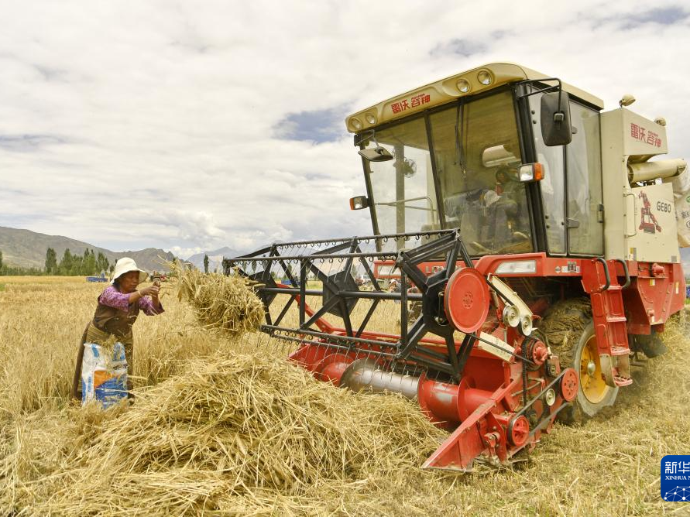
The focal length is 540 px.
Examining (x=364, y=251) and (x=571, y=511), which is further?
(x=364, y=251)

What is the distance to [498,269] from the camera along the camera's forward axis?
441 centimetres

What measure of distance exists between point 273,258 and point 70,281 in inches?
1351

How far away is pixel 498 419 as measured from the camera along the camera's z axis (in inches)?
142

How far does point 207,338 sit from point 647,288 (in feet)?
14.1

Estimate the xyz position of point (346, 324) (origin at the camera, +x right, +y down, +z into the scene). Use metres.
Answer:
(0.01, 0.53, 4.35)

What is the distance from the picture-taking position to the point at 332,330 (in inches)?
205

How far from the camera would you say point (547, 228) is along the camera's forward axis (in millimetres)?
4486

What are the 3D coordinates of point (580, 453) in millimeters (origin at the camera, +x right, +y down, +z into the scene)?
(1670, 1388, 3881)

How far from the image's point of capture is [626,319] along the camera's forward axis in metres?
4.99

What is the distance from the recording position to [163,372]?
16.6ft

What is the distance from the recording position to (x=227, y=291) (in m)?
3.99

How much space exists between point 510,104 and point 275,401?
2.94 metres

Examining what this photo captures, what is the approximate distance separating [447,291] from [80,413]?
100 inches

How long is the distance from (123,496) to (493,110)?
3.78 meters

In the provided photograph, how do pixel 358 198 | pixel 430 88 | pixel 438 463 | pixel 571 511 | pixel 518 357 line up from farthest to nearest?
1. pixel 358 198
2. pixel 430 88
3. pixel 518 357
4. pixel 438 463
5. pixel 571 511

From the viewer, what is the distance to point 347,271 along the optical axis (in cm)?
443

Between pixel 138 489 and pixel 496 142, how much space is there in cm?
366

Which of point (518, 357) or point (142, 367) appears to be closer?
point (518, 357)

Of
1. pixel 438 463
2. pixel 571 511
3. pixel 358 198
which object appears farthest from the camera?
pixel 358 198

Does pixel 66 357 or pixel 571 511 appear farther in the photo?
pixel 66 357

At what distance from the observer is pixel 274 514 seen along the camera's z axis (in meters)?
2.70

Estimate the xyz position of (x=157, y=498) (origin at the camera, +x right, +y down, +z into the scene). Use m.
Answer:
(-0.91, 1.17, 2.62)
